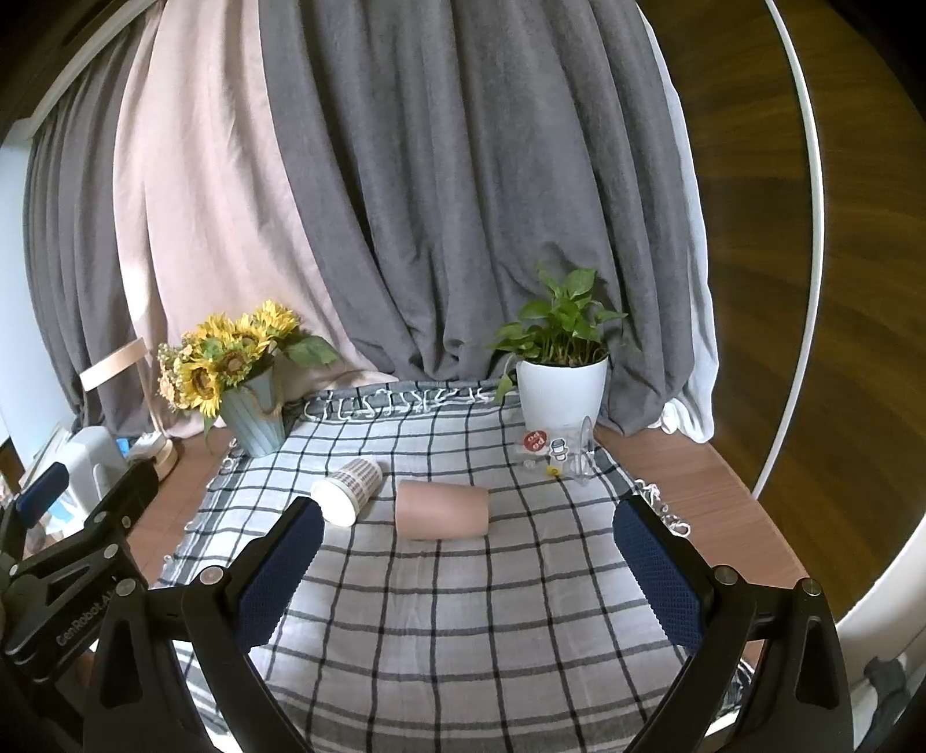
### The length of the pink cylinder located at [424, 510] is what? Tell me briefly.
10.4 centimeters.

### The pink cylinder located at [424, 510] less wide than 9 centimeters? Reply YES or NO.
YES

